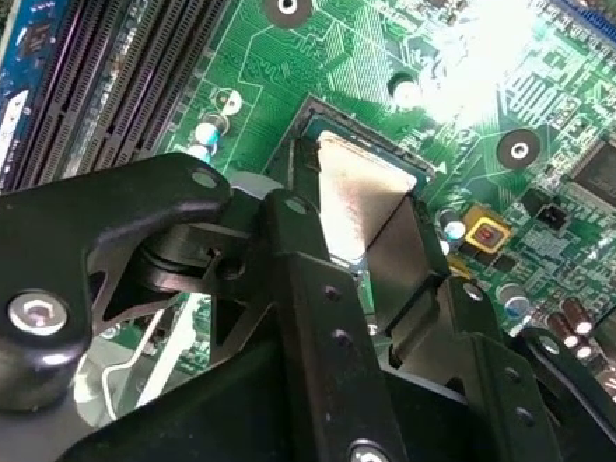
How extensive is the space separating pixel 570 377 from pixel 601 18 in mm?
84

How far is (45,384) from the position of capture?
0.06 meters

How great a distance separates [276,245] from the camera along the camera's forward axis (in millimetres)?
98

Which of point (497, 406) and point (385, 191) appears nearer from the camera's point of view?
point (497, 406)

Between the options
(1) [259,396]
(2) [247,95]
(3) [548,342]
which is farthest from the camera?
(2) [247,95]

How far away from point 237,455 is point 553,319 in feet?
0.49

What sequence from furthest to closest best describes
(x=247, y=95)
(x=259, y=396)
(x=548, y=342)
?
(x=247, y=95)
(x=548, y=342)
(x=259, y=396)

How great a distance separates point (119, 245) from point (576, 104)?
125mm

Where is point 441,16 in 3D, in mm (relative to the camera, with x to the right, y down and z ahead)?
(33, -54, 138)

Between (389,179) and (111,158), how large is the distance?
7.6 cm

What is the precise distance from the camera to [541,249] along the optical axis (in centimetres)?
17.3

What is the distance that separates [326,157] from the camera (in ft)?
0.49

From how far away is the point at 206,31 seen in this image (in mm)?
138

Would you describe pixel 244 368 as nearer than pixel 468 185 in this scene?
Yes

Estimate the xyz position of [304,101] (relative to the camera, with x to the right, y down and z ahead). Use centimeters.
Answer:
(-0.1, -3.5, 14.9)

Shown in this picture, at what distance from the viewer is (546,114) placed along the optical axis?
15.1cm

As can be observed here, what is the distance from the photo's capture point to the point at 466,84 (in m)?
0.15

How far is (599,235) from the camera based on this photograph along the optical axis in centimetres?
17.1

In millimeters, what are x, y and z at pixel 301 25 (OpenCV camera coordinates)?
(-2, -52, 139)

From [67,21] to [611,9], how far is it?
122mm

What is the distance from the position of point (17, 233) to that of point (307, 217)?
2.08 inches

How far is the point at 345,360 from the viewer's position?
0.08 meters
